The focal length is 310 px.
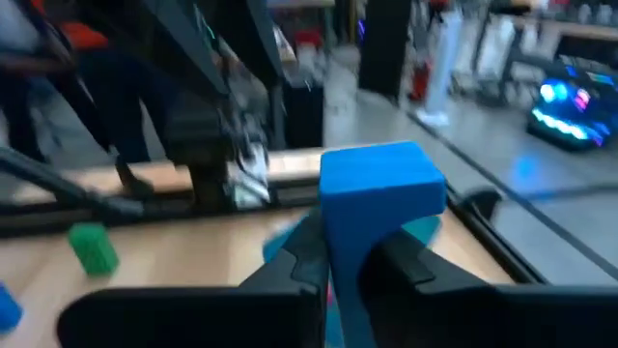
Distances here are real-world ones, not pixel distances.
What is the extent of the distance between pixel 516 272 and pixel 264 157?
0.436 metres

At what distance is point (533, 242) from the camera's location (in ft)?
5.423

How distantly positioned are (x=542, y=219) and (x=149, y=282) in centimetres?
211.9

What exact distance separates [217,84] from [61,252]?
1.462ft

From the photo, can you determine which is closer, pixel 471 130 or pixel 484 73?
pixel 471 130

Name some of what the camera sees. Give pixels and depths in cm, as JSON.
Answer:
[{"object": "blue block", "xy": [380, 193], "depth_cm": 7.5}]

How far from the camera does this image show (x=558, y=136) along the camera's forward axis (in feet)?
8.728

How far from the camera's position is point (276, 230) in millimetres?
456

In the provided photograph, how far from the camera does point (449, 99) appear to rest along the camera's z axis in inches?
147.31

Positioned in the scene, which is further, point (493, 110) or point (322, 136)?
point (493, 110)

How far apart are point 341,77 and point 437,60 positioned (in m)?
1.716

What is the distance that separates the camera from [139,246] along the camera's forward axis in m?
0.431

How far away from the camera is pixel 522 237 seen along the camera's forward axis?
169.1 cm

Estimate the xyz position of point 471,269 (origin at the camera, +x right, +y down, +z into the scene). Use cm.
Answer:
(20.3, 11.8, 38.7)

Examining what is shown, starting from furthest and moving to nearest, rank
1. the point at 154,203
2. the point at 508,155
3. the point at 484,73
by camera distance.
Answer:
the point at 484,73 > the point at 508,155 > the point at 154,203

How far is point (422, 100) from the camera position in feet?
12.184

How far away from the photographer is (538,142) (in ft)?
8.898

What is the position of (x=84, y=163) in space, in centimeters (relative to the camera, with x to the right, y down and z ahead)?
(-153.4, -7.2, 213.3)
